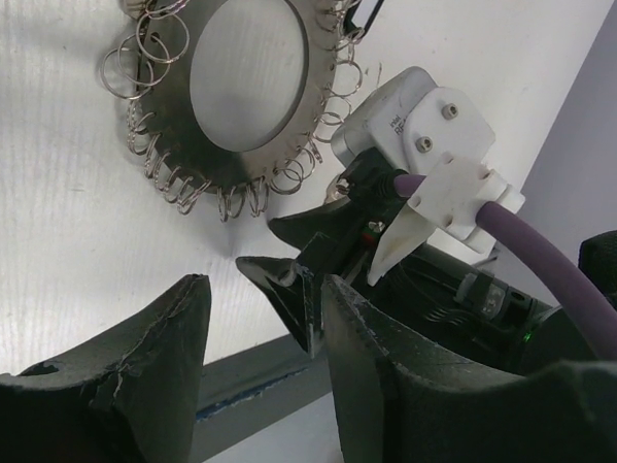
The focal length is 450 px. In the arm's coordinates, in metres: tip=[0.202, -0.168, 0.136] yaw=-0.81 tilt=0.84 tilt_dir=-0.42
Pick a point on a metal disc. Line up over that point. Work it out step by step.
Metal disc: pixel (231, 168)
Where the gripper would land: (92, 178)
Gap right in the image ~ 0.083 m
Gap up in the image ~ -0.021 m (as if seen from straight overhead; perspective puts the point's pixel above the landing spot)
Image right, in the arm's axes = (cos(yaw), sin(yaw)) = (cos(-0.81), sin(-0.81)) = (0.689, -0.724)
Image up, in the arm's axes = (-sin(yaw), cos(yaw)) = (0.724, 0.689)
Move = gap right * image right + gap up * image up = 0.083 * (0.689, -0.724) + (-0.021) * (0.724, 0.689) = (0.042, -0.075) m
Target = tip + move = (0.202, -0.168) + (0.042, -0.075) = (0.244, -0.243) m
Length of the move = sqrt(0.042**2 + (-0.075)**2) = 0.086 m
Already lined up (within 0.02 m)? 0.086 >= 0.02, so no
